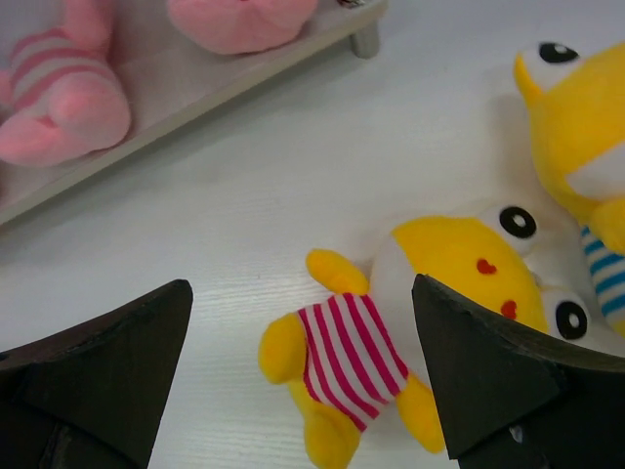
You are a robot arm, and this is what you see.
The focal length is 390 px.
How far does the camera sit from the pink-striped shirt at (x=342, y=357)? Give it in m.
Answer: Looks like 0.233m.
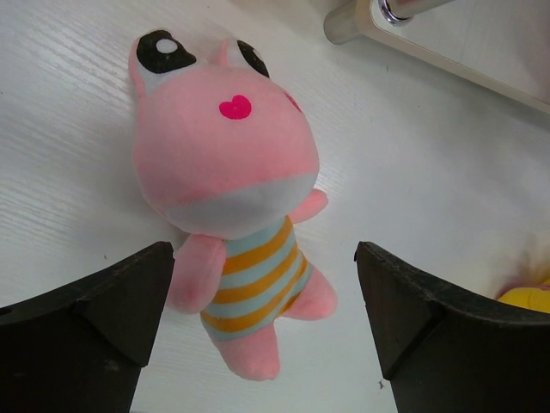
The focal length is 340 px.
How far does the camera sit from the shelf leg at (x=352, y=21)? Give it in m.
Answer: Looks like 0.222m.
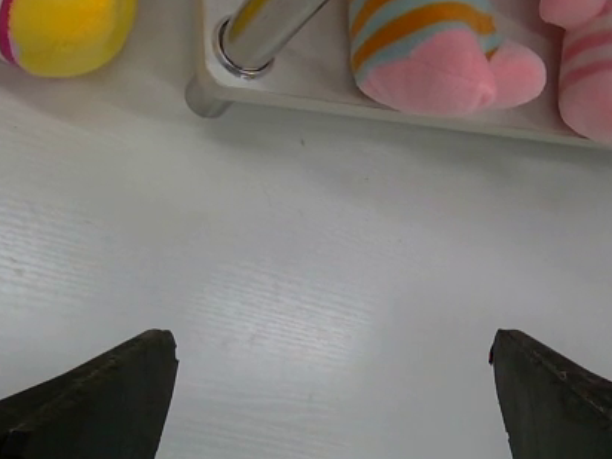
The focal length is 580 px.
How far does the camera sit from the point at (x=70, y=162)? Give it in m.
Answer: Looks like 0.306m.
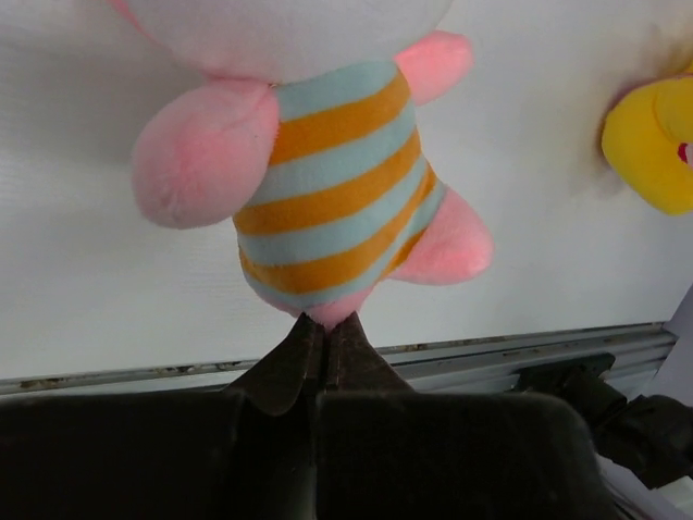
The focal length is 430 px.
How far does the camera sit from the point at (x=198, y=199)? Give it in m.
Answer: Looks like 0.084m.
